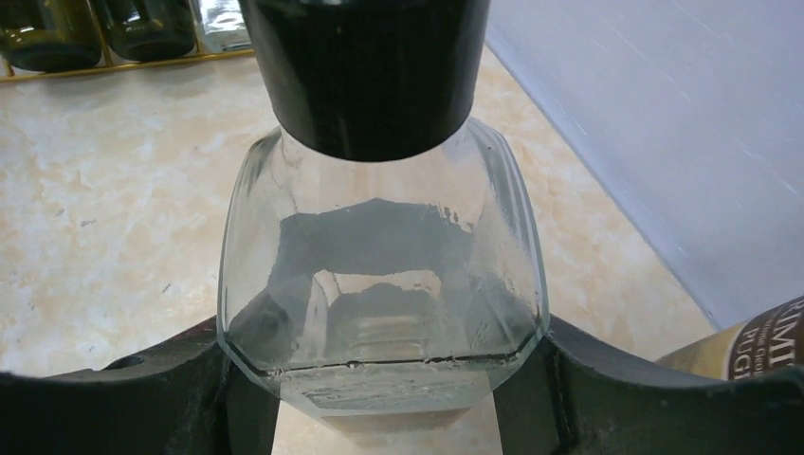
- remaining stroke from the fingertips to the green bottle at (146, 26): 28 centimeters
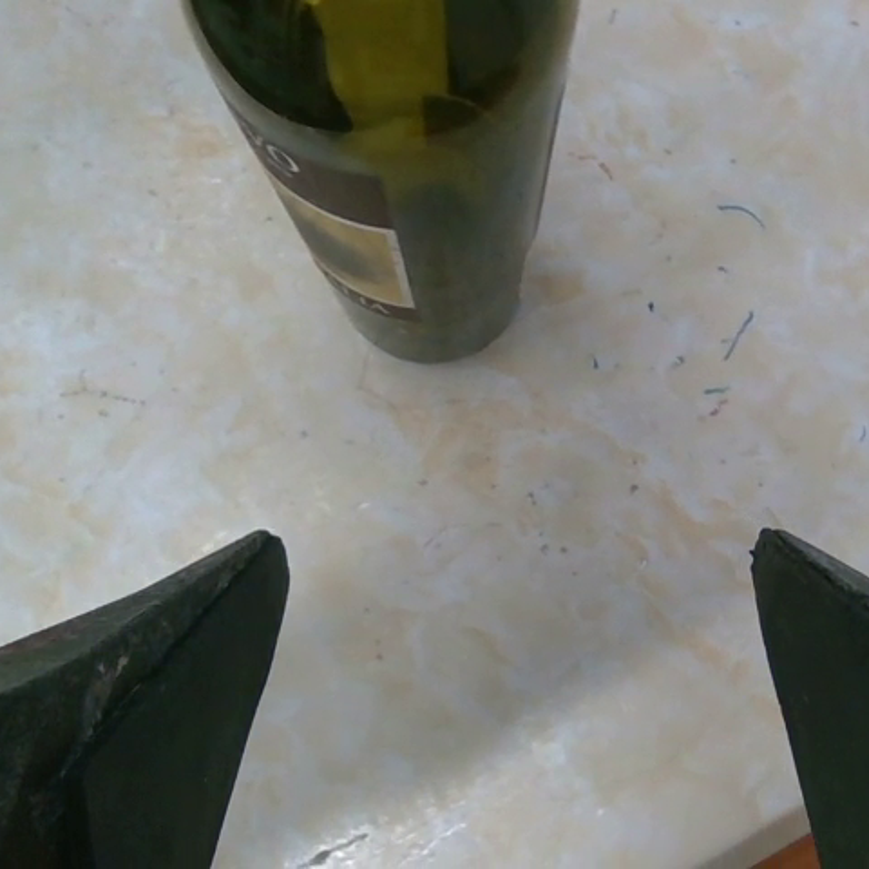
- remaining stroke from the fingertips to the wine bottle at (393, 95): 5 centimeters
